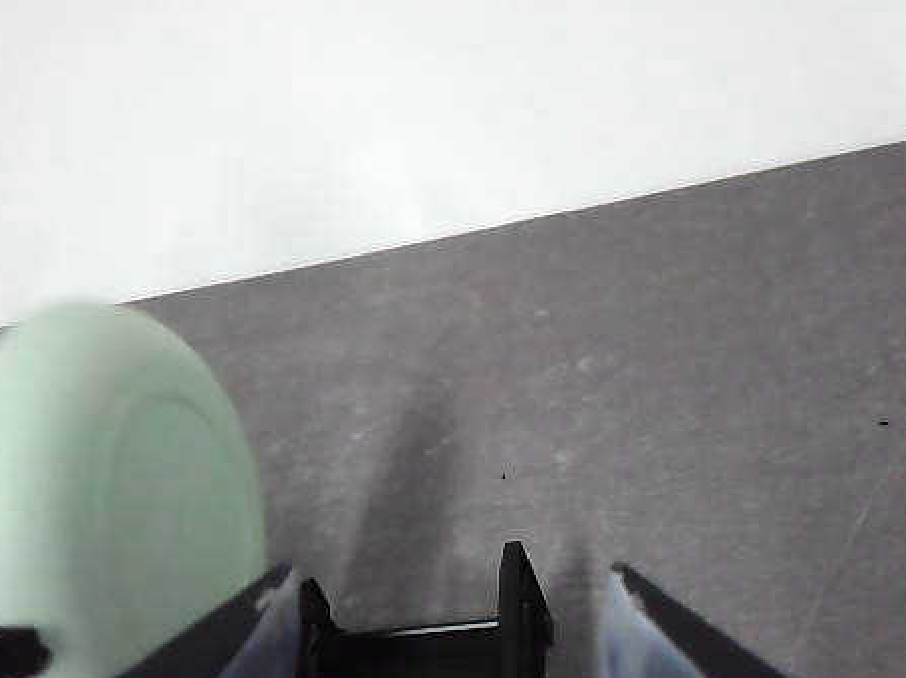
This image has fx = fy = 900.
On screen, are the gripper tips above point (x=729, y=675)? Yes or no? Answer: Yes.
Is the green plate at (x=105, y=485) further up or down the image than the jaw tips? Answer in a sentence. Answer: The green plate at (x=105, y=485) is further up in the image.
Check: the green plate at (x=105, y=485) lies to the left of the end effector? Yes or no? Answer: yes
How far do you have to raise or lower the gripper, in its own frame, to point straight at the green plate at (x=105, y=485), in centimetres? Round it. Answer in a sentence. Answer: For the arm to point straight at the green plate at (x=105, y=485), its up/down shift in gripper coordinates is 7 cm down.
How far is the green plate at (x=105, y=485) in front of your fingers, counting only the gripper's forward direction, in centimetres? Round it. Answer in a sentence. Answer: The green plate at (x=105, y=485) lies ahead of the gripper tips, along the gripper axis, by 17 cm.
